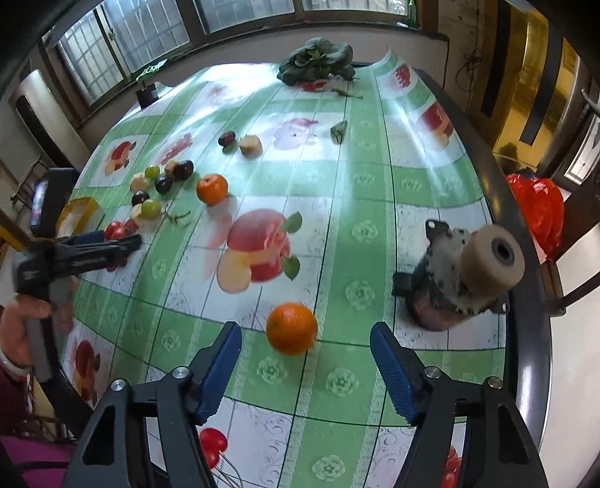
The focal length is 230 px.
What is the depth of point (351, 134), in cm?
27.0
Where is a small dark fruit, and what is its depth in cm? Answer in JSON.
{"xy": [142, 195], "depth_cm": 25.5}
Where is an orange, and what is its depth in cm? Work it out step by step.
Location: (290, 322)
Edges: (266, 328), (317, 328)
Span in the image = 317 − 266 = 51 px
True span ≈ 3.3 cm
Distance = focal length × true span ÷ span in the image = 230 × 3.3 ÷ 51 = 14.9 cm
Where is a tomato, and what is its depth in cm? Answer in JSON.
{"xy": [115, 224], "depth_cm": 23.1}
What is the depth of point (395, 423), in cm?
12.6
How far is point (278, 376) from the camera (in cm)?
15.6
